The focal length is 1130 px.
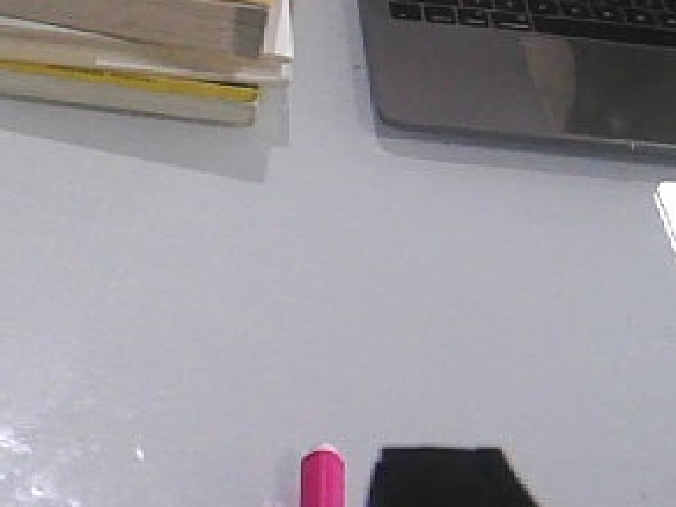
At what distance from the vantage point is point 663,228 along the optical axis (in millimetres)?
565

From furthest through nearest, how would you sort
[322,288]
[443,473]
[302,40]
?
[302,40], [322,288], [443,473]

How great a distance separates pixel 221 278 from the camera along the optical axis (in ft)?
1.59

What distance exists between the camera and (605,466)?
0.45m

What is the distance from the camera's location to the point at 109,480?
401 millimetres

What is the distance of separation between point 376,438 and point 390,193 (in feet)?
0.48

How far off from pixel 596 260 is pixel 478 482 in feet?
1.46

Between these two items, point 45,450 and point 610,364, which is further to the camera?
point 610,364

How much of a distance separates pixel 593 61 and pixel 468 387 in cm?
25.0

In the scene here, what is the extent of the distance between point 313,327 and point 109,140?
0.14 metres

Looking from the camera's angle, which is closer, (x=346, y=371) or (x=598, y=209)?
(x=346, y=371)

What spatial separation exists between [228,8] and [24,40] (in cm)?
10.0

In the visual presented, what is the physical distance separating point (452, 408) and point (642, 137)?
0.21m

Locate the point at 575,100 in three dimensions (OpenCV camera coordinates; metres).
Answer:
(0.121, -0.079, 0.613)

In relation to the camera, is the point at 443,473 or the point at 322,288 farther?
the point at 322,288

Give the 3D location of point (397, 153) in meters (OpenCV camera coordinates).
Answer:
(0.029, -0.049, 0.568)

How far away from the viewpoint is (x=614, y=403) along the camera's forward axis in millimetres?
479

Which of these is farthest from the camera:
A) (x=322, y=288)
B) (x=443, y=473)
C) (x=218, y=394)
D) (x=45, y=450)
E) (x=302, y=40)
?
(x=302, y=40)

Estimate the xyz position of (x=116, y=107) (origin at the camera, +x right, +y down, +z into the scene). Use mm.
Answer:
(-108, -72, 548)

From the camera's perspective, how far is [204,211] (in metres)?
0.51

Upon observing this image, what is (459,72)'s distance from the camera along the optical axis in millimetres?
611

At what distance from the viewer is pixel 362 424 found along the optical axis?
444mm

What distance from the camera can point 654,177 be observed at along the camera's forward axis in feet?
1.95
